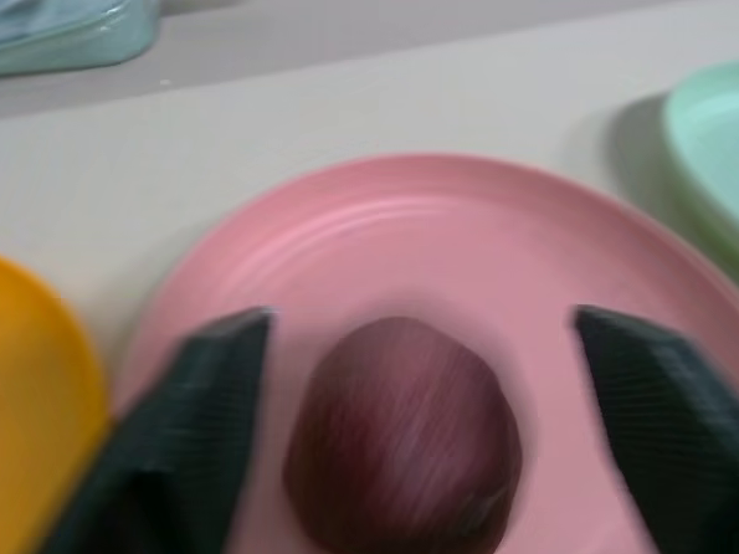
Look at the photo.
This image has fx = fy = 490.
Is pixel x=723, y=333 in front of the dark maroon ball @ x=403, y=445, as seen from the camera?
no

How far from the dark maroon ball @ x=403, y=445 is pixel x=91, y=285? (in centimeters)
approximately 14.5 cm

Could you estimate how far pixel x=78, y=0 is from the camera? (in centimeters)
approximately 32.2 cm

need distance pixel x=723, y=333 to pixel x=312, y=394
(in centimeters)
approximately 13.6 cm

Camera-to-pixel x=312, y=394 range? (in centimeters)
approximately 11.5 cm

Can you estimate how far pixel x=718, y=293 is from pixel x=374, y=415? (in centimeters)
approximately 13.4 cm

